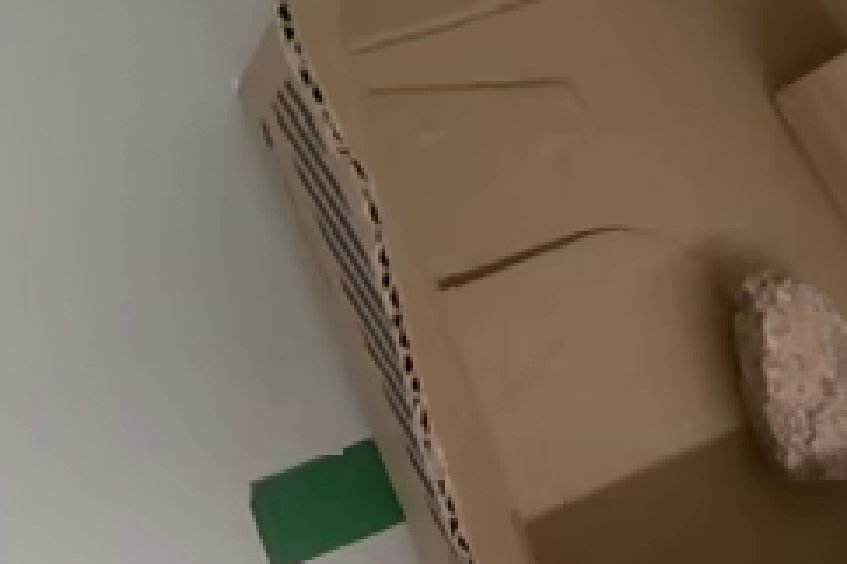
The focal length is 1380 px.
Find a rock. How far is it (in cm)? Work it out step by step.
Pixel: (803, 373)
Opposite edges: (776, 273), (832, 479)
Apparent size = √((832 − 776)² + (479 − 273)²) = 213 px
True size ≈ 6.3 cm
Depth = focal length × true size ÷ apparent size = 1380 × 6.3 ÷ 213 = 40.8 cm
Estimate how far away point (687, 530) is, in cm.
41.2
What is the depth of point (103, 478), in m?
0.358
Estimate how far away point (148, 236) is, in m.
0.364
